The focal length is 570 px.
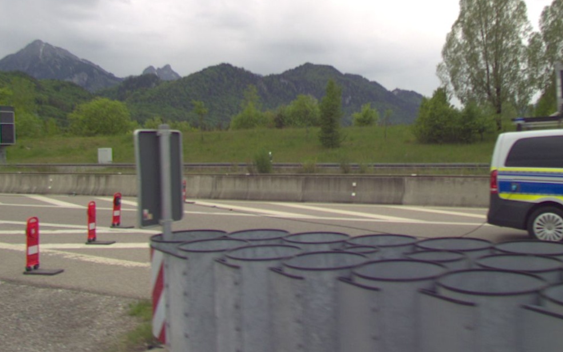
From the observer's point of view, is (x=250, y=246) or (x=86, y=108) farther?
(x=86, y=108)

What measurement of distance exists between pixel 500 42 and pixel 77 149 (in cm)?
4139

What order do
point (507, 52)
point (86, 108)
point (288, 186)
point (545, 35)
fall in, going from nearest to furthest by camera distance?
point (288, 186)
point (545, 35)
point (507, 52)
point (86, 108)

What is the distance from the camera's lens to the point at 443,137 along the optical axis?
41934mm

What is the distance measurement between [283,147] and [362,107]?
1468 cm

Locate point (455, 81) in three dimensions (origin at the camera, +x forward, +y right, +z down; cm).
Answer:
(4542, 1423, -745)

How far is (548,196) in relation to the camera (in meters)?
8.71

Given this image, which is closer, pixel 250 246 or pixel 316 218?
pixel 250 246

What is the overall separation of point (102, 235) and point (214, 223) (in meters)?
2.77

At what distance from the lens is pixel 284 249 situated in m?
9.33

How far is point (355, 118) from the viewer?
5981cm

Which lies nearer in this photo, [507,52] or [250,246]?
[250,246]

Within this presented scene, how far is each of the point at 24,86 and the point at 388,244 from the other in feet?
245

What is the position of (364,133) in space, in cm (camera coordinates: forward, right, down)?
(5118, 756, -372)

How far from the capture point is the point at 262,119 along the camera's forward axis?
65.5 meters

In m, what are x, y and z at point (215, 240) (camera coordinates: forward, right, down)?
(10.46, -1.18, 1.14)

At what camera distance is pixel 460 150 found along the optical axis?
3946 centimetres

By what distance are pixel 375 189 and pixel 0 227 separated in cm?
1020

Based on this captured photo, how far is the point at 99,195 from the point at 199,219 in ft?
34.3

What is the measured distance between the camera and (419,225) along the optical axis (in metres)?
12.3

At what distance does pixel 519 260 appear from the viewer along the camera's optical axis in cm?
803

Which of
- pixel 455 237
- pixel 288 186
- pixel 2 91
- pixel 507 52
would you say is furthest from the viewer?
pixel 2 91

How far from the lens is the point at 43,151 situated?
58154 mm
